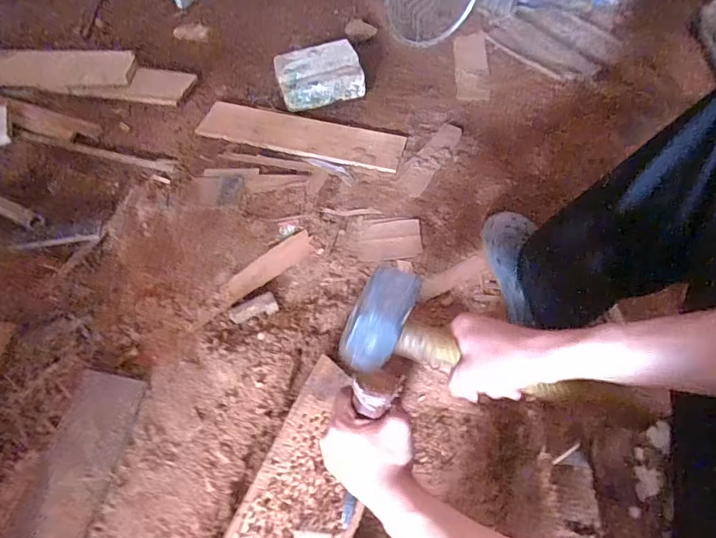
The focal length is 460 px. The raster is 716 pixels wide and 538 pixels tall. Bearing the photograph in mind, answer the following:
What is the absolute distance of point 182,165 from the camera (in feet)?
2.947

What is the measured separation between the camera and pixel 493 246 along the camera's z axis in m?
0.779

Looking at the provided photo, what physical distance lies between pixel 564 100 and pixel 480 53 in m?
0.230

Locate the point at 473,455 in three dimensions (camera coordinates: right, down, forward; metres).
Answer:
(0.145, 0.235, 0.581)

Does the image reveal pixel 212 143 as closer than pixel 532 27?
Yes

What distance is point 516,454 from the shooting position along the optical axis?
600 mm

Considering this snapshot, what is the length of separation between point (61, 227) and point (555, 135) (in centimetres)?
94.6

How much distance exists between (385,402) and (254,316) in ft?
1.199

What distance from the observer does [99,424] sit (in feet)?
1.944

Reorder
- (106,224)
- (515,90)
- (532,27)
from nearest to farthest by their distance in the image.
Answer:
(106,224) → (515,90) → (532,27)

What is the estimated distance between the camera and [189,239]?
80.4cm

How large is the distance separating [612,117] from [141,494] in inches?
44.92

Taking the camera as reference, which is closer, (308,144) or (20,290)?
(20,290)

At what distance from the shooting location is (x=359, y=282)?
752mm

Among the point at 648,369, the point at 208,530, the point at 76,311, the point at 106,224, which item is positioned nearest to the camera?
the point at 648,369

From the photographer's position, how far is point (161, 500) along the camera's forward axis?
55.2 cm

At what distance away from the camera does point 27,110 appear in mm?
962

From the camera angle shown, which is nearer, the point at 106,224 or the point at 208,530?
the point at 208,530

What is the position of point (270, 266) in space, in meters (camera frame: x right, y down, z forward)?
(-0.145, -0.005, 0.771)

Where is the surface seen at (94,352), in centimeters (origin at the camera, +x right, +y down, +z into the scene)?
(-38.5, 12.1, 67.5)

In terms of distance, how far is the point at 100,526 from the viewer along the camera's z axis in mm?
535

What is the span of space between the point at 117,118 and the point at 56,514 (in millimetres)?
749

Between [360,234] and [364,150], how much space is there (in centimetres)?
19.6
